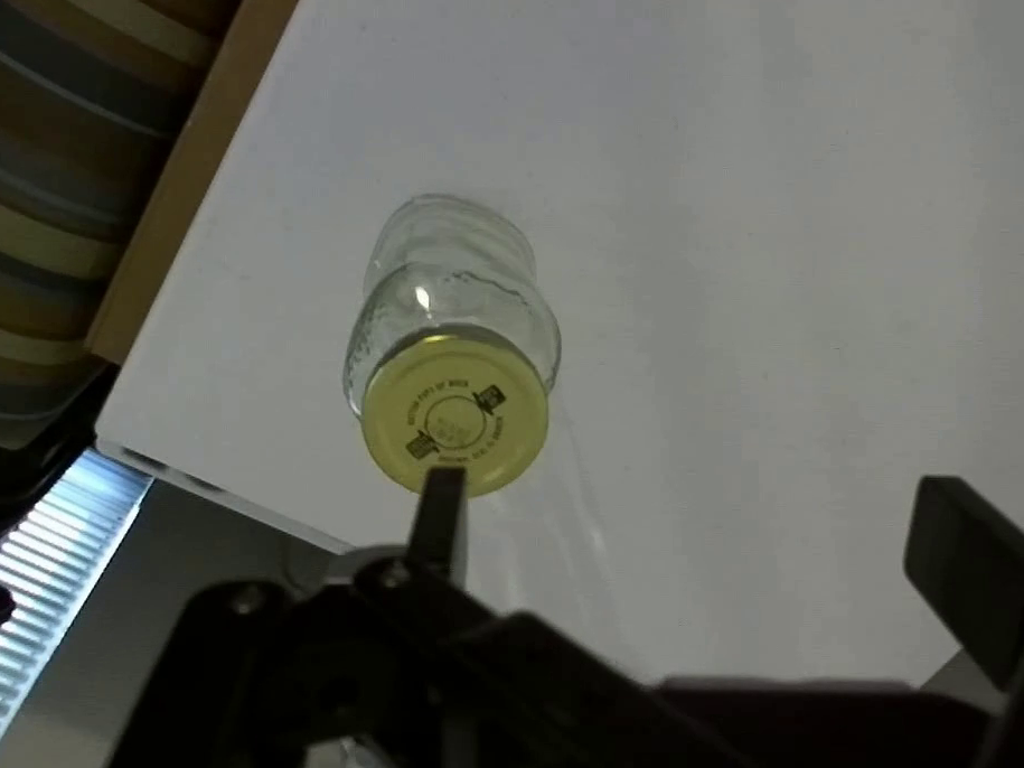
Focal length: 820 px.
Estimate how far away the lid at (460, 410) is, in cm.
27.9
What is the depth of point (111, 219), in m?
0.465
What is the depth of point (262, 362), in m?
0.455
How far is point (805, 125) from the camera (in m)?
0.429
